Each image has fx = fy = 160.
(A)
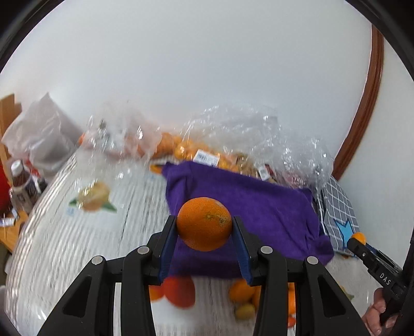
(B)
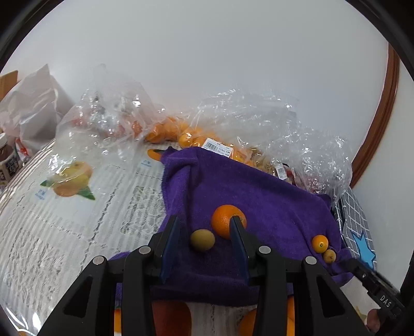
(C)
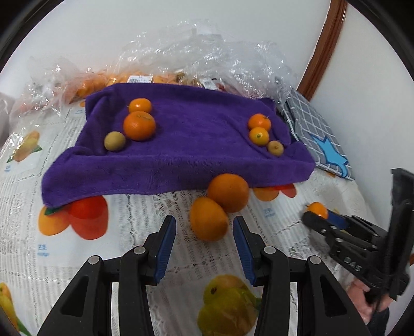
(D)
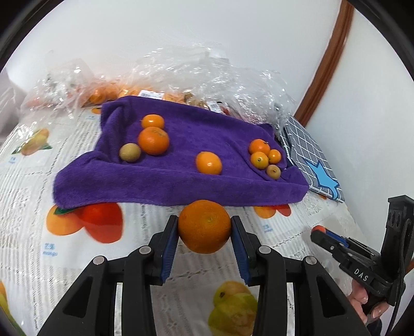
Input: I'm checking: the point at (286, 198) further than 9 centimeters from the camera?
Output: Yes.
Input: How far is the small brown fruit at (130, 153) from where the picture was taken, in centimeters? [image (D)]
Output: About 17.2 centimeters.
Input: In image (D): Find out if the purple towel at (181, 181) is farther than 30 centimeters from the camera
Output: No.
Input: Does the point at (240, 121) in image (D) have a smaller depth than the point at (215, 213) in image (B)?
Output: No.
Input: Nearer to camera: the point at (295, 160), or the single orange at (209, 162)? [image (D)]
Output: The single orange at (209, 162).
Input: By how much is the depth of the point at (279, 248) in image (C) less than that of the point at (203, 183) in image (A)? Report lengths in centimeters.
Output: 18.4 centimeters.
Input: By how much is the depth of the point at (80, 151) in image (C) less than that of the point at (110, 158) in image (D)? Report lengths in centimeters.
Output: 4.1 centimeters.
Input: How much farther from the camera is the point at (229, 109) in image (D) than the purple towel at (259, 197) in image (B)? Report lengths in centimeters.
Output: 9.7 centimeters.
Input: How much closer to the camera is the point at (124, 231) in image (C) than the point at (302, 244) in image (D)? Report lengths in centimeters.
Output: 6.9 centimeters.
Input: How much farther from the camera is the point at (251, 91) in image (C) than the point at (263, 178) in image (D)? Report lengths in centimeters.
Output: 9.1 centimeters.
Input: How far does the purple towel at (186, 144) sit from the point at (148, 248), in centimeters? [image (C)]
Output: About 15.2 centimeters.
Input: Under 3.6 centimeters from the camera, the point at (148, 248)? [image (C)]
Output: No.
